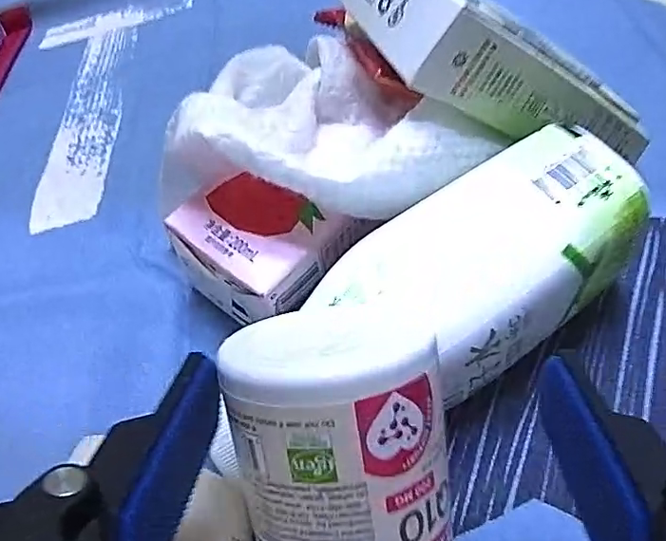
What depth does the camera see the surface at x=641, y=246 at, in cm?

21 cm

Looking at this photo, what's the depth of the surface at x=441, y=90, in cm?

17 cm

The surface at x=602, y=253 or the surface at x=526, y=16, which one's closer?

the surface at x=602, y=253

